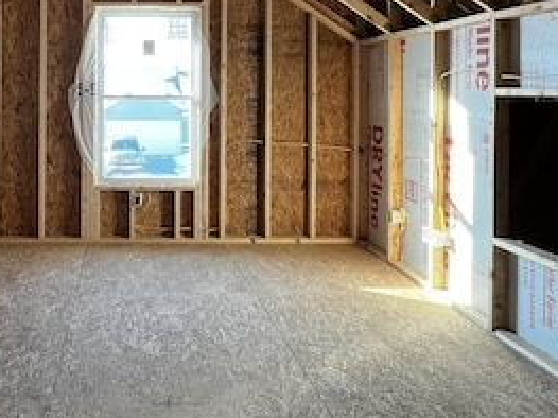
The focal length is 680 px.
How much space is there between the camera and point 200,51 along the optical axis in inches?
269

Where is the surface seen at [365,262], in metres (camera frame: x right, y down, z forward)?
(0.74, 0.44, 6.70)

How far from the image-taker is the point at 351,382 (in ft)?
12.9

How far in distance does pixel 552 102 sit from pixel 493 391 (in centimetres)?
240

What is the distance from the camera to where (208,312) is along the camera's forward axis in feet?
16.1

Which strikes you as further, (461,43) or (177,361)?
(461,43)

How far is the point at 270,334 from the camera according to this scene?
4582mm

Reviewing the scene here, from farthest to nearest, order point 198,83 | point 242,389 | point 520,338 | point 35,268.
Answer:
point 198,83
point 35,268
point 520,338
point 242,389

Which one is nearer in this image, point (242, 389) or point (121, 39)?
point (242, 389)

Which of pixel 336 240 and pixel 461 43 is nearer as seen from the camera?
pixel 461 43

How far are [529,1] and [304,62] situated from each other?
9.49ft

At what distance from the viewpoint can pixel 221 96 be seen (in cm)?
696

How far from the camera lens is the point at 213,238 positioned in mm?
7163

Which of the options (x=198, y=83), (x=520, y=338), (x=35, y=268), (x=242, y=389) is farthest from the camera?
(x=198, y=83)

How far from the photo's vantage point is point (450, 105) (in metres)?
5.50

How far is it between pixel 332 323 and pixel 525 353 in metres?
1.12

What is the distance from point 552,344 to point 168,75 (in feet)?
13.5

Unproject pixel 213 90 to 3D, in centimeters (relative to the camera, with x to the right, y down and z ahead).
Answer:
(-68, -123, 692)

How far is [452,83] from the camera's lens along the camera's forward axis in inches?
214

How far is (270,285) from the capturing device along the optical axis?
5688mm

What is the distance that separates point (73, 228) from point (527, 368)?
169 inches

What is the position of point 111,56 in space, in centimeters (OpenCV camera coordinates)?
(-171, -155, 666)

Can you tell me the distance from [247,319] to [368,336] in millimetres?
776
